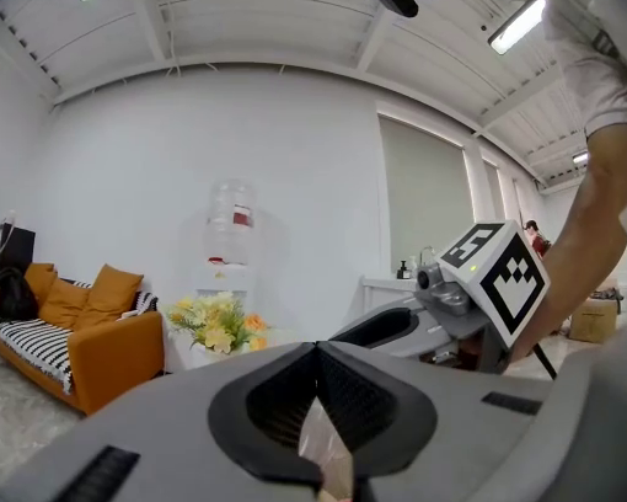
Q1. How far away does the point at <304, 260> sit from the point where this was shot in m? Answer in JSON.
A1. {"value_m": 1.28}

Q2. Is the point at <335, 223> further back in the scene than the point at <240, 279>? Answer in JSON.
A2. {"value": true}

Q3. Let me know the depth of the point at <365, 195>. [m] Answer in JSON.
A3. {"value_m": 1.44}

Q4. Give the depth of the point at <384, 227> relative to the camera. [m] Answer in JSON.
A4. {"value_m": 1.44}

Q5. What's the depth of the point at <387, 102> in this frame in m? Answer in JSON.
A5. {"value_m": 1.66}

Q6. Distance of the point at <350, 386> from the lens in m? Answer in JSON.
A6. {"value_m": 0.07}

